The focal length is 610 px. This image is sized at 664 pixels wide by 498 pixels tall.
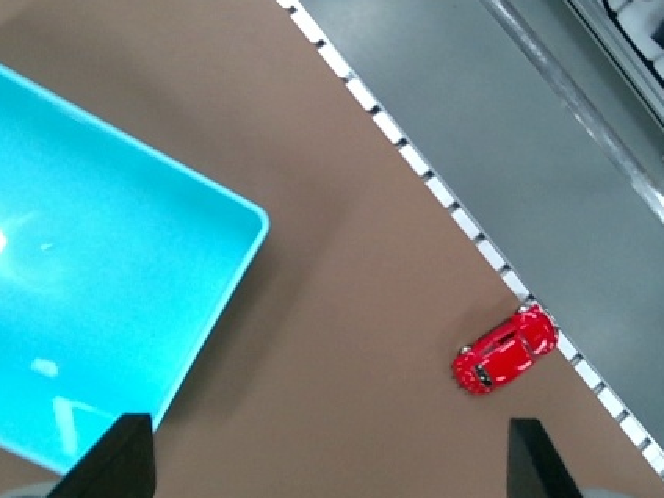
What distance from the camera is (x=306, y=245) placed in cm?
56.9

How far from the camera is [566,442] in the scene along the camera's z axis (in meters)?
0.60

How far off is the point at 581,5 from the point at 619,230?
515 mm

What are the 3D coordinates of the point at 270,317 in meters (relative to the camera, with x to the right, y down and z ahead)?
(-0.056, 0.062, 0.572)

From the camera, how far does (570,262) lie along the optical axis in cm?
135.6

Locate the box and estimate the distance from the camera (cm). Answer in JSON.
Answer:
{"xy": [108, 287], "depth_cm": 55.6}

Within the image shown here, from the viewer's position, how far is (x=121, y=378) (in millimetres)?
563

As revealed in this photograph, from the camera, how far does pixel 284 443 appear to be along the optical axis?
0.58 m

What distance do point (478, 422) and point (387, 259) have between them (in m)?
0.18

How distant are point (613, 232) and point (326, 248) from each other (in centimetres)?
102.5

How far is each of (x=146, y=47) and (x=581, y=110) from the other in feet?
3.55

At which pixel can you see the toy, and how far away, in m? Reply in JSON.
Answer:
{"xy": [506, 351], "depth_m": 0.555}

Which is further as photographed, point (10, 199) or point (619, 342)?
point (619, 342)

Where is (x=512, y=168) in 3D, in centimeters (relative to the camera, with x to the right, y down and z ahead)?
(40.7, -18.1, 132.9)

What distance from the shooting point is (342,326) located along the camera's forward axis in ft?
1.90

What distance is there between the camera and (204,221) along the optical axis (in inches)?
21.90

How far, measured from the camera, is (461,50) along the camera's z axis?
1.30 metres

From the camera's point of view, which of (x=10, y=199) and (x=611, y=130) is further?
(x=611, y=130)
